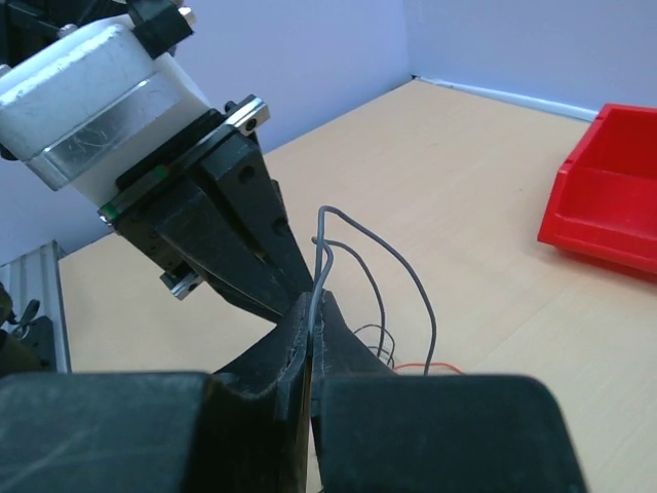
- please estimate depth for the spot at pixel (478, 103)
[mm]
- 669mm
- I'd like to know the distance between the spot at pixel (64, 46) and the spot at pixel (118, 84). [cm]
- 1.4cm
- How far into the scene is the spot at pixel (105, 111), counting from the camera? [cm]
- 11.0cm
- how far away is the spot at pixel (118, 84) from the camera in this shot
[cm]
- 10.9cm
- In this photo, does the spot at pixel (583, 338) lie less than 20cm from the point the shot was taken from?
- no
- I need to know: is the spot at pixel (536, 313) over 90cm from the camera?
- no
